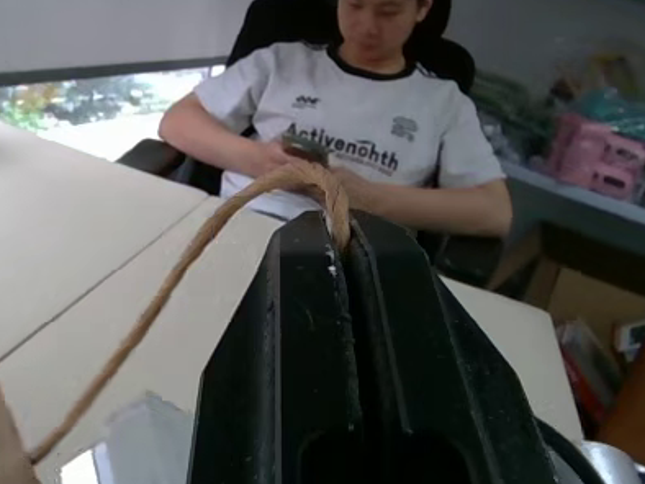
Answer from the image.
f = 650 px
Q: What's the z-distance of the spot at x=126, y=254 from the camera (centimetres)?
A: 56.4
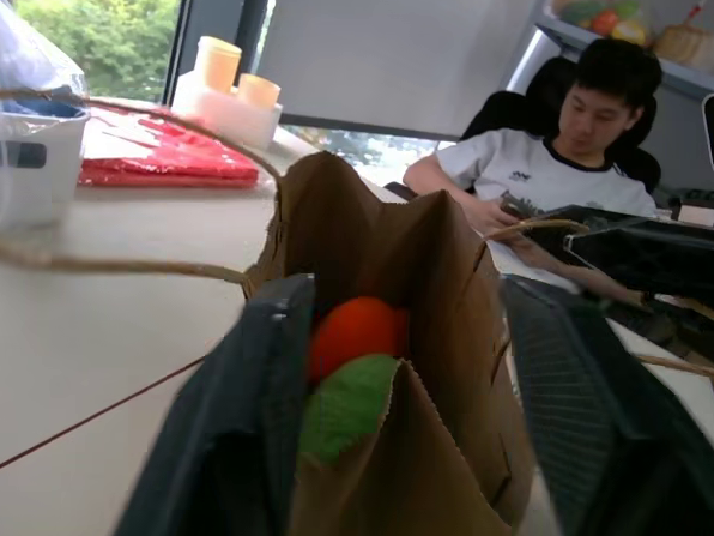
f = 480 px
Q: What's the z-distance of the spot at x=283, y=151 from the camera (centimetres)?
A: 73.8
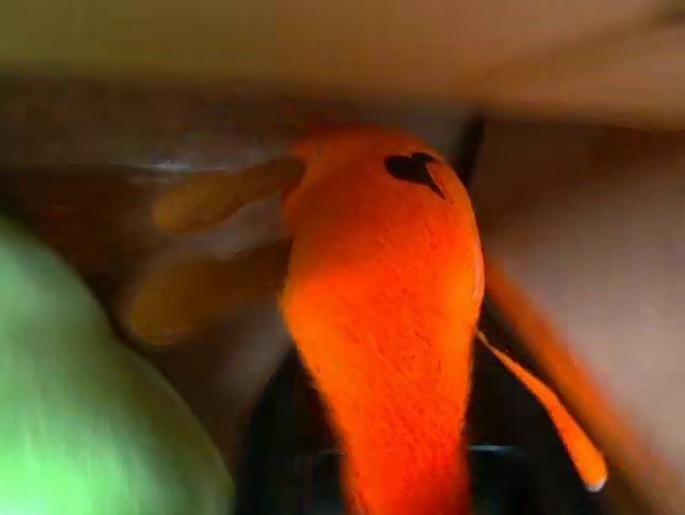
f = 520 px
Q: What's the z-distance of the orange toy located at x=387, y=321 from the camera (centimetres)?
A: 7.5
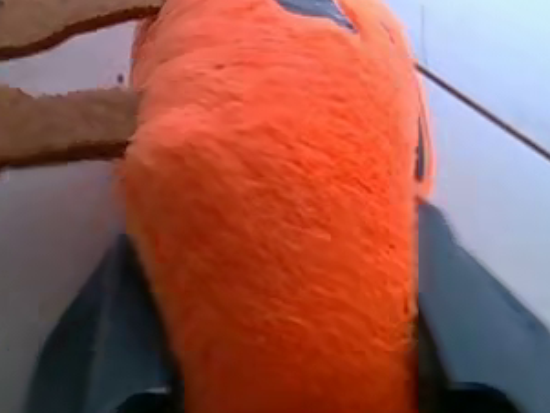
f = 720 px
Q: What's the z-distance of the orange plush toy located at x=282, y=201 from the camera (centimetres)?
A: 6.4
